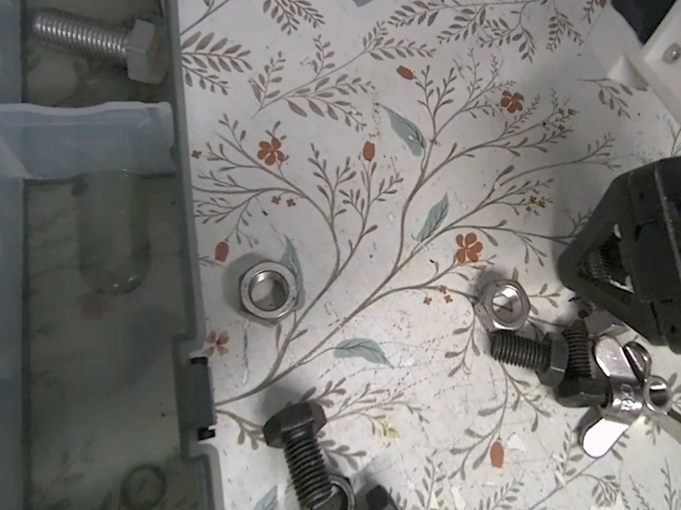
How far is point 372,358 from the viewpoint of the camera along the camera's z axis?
0.259 metres

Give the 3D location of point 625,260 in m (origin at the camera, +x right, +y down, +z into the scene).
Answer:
(0.111, 0.002, 0.201)

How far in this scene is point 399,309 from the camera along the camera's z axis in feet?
0.872

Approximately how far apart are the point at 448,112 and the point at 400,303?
104mm

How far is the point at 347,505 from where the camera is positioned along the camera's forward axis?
23.0cm

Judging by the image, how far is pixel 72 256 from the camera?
25.1 centimetres

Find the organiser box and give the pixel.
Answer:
[172, 170]

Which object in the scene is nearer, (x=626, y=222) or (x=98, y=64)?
(x=626, y=222)

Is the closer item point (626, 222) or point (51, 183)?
point (626, 222)

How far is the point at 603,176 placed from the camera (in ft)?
0.998

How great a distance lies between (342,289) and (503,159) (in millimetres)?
113

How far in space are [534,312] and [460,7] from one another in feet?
0.567

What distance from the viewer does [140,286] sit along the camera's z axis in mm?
252

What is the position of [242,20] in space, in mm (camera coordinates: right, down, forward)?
(-46, -112, 292)

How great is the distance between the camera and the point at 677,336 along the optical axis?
0.592 feet

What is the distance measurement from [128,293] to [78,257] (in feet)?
0.079

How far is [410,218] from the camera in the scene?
0.915ft

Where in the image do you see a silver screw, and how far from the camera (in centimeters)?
(97, 40), 26.4 centimeters

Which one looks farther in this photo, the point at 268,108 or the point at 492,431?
the point at 268,108
